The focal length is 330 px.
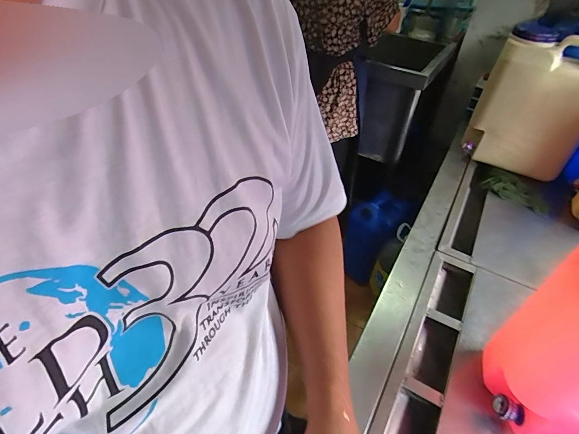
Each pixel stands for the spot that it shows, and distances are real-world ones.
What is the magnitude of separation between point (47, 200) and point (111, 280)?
0.058 meters

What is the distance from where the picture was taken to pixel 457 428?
1.896 ft

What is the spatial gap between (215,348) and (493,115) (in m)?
1.131

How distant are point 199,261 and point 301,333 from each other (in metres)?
0.180

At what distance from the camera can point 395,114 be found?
129.5 cm

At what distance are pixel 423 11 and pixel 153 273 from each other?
69.73 inches

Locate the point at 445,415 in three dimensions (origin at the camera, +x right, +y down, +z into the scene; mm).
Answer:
(283, 362, 592)

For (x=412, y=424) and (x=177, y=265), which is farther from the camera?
(x=412, y=424)

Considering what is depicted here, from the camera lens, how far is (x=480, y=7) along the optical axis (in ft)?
4.218

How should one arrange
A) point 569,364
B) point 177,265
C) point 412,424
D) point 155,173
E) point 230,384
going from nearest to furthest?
point 155,173
point 177,265
point 230,384
point 569,364
point 412,424

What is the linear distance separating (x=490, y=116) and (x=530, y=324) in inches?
30.63

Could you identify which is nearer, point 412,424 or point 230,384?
point 230,384

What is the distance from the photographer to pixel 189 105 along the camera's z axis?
18.9 cm

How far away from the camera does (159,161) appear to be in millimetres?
183

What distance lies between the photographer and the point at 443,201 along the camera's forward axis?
1.015 metres

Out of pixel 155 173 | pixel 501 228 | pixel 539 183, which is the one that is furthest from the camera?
pixel 539 183

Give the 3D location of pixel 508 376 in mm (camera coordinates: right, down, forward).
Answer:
(356, 259, 525)

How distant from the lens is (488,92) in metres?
1.045

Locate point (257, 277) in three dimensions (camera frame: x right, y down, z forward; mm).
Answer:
(-25, 47, 261)

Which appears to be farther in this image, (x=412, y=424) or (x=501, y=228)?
(x=501, y=228)

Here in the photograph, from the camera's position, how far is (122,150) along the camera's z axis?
0.170 meters

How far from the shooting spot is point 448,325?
0.712 meters

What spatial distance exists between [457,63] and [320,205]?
1.509 m
